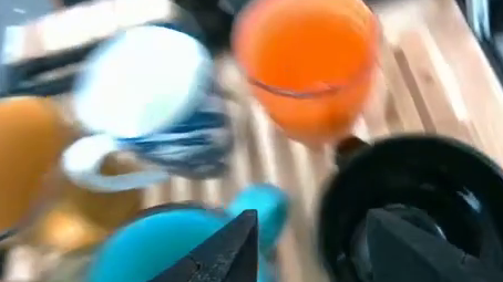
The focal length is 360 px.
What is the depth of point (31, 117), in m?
0.256
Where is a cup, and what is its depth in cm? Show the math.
Pixel: (307, 28)
Edge pixels: (250, 90), (379, 28)
Size in pixels = sqrt((379 - 250)^2 + (90 - 28)^2) = 143 px
True size ≈ 7.9 cm
Depth = focal length * true size / size in pixels = 360 * 7.9 / 143 = 19.9 cm
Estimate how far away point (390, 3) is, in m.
0.361
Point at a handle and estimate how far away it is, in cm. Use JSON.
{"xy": [83, 156], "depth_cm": 21.1}
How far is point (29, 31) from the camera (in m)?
0.656
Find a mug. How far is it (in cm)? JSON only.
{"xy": [147, 100], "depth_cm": 20.3}
